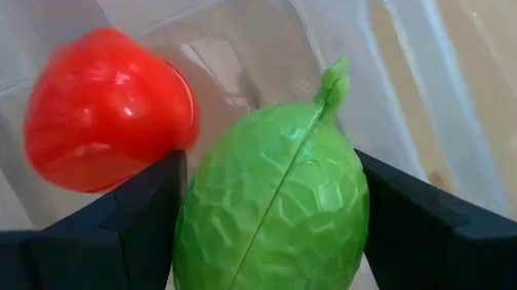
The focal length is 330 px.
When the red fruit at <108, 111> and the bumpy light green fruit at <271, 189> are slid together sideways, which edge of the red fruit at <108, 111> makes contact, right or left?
right
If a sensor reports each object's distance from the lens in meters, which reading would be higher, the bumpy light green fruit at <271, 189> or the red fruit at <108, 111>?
the red fruit
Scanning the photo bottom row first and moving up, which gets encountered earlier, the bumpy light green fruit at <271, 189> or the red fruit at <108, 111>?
the bumpy light green fruit
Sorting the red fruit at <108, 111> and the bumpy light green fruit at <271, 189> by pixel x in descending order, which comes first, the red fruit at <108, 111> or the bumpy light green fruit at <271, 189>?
the bumpy light green fruit
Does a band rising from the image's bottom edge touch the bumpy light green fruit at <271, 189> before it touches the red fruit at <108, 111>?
yes
